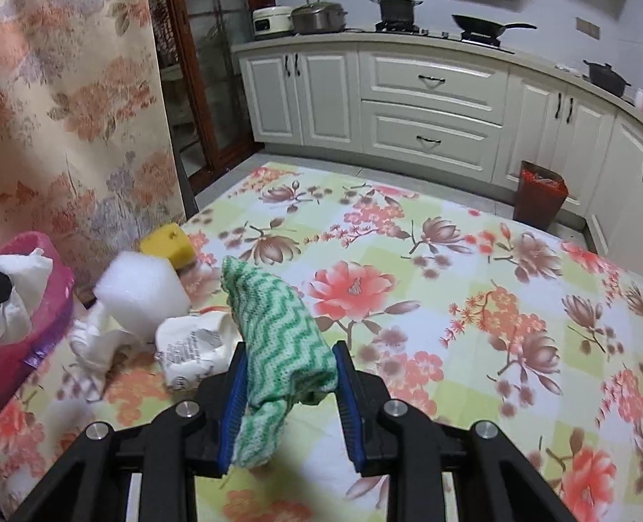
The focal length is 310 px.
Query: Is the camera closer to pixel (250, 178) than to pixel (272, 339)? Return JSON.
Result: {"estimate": false}
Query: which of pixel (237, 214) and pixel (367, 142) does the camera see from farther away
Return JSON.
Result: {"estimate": "pixel (367, 142)"}
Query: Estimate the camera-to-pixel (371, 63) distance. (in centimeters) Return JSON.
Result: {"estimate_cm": 127.5}
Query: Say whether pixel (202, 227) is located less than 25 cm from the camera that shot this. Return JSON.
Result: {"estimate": false}
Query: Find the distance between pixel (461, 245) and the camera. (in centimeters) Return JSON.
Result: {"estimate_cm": 31.5}
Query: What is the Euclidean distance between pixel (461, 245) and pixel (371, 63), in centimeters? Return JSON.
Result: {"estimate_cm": 135.8}
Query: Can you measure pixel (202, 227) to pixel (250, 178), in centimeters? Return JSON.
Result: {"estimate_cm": 12.7}
